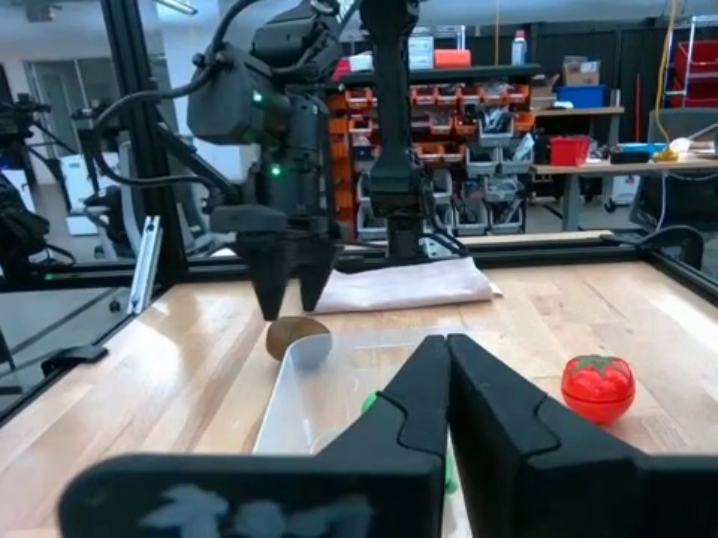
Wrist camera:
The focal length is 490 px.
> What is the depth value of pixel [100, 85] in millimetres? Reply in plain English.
Pixel [100, 85] sits 3880 mm from the camera.
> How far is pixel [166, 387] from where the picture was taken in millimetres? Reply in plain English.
The z-distance from the camera to pixel [166, 387] is 470 mm.
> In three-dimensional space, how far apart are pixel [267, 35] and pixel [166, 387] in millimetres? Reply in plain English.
The estimated distance from pixel [166, 387] to pixel [267, 35] is 337 mm.
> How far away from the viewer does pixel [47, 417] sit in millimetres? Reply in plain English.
The z-distance from the camera to pixel [47, 417] is 440 mm.
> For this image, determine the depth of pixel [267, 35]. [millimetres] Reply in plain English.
The z-distance from the camera to pixel [267, 35] is 439 mm.
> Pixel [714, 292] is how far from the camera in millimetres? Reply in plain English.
From the viewpoint of this photo, pixel [714, 292] is 533 mm away.
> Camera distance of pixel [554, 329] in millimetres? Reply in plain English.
From the viewpoint of this photo, pixel [554, 329] is 510 mm away.
